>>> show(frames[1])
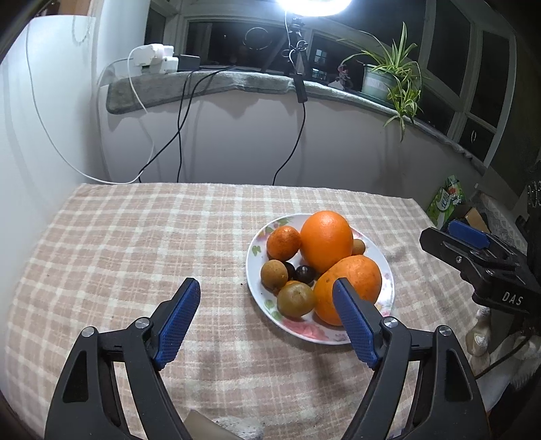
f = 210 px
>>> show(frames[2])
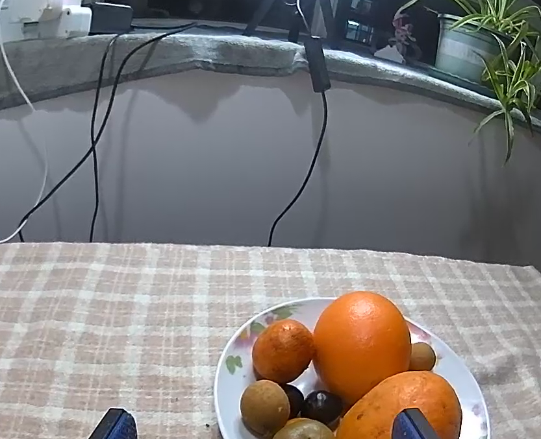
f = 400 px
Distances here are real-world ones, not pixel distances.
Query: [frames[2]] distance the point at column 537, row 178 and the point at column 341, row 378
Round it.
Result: roughly 60 centimetres
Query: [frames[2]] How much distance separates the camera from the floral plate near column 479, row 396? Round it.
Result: roughly 22 centimetres
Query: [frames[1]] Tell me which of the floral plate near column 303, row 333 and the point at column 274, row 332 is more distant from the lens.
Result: the point at column 274, row 332
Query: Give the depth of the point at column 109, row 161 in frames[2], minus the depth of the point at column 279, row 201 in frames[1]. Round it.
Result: 13 centimetres
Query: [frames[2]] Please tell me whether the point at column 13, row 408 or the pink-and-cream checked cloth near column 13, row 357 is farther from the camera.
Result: the pink-and-cream checked cloth near column 13, row 357
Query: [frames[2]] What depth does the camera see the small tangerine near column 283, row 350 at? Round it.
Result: roughly 22 centimetres
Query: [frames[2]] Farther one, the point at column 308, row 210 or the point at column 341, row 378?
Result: the point at column 308, row 210
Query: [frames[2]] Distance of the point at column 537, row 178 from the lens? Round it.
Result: roughly 59 centimetres
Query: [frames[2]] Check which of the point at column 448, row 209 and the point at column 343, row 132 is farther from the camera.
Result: the point at column 448, row 209
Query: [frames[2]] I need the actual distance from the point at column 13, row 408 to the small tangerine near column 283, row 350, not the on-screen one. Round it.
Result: roughly 18 centimetres
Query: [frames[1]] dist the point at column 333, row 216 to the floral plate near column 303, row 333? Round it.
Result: roughly 13 centimetres
